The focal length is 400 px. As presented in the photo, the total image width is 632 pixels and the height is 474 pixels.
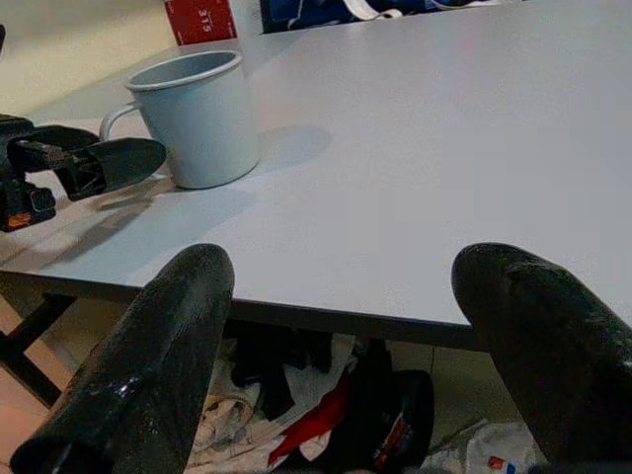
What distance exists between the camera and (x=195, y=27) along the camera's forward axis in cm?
82.5

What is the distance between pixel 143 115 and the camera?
27.3 cm

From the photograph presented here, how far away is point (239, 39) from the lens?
0.815m

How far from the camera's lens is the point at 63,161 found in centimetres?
20.8

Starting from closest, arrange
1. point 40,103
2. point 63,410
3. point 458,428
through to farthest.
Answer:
point 63,410 → point 40,103 → point 458,428

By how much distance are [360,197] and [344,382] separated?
0.506m

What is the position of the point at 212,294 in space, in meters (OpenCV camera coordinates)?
(-0.021, 0.013, 0.084)

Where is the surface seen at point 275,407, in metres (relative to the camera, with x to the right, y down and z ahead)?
(-0.063, 0.276, 0.623)

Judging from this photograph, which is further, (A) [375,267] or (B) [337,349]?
(B) [337,349]

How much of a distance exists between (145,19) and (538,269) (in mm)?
897

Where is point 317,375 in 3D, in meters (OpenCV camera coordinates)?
(0.004, 0.242, 0.668)

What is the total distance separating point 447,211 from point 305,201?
90 millimetres

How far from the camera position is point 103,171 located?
22.1cm

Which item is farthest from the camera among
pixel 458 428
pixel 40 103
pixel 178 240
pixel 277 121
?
pixel 458 428

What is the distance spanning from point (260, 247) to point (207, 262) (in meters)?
0.149

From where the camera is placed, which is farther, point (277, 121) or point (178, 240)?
point (277, 121)

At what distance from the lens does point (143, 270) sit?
0.235 metres

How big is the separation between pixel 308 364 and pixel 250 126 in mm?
479

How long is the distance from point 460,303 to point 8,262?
0.986 ft

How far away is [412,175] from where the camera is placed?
0.873 ft

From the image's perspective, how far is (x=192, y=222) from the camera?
0.881 feet

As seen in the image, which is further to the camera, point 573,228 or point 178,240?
point 178,240

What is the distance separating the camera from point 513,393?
0.265ft
